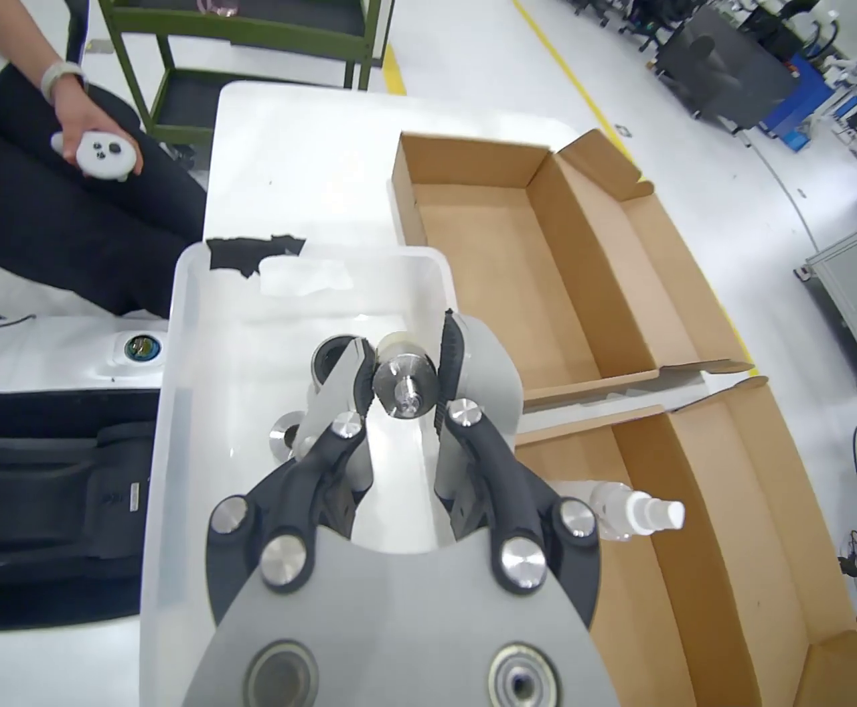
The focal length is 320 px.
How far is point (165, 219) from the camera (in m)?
0.520
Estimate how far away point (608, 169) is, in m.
0.455
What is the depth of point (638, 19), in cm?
288.3
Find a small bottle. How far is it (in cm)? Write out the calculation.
Pixel: (626, 511)
Edge pixels: (615, 539), (619, 482)
Apparent size = √((619 − 615)² + (539 − 482)²) = 57 px
Actual size ≈ 3.7 cm
Depth = focal length × actual size / apparent size = 320 × 3.7 / 57 = 20.8 cm
